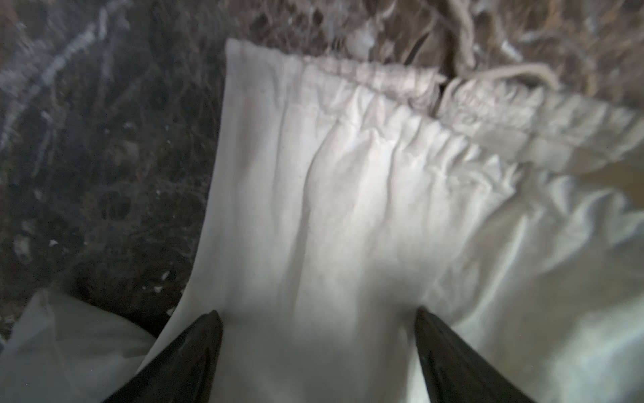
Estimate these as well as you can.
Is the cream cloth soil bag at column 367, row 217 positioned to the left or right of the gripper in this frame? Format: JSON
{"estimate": "right"}
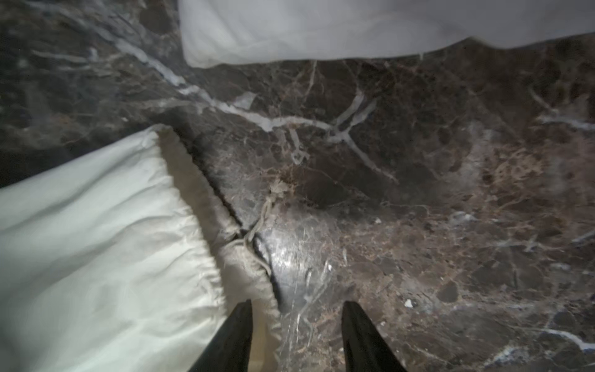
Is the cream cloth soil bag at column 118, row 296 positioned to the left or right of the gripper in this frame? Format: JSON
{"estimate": "left"}
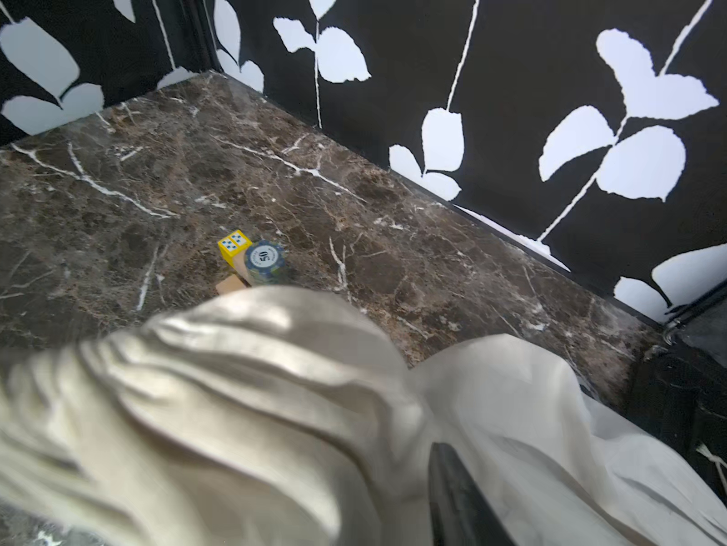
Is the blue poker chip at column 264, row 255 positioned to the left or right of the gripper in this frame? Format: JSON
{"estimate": "left"}
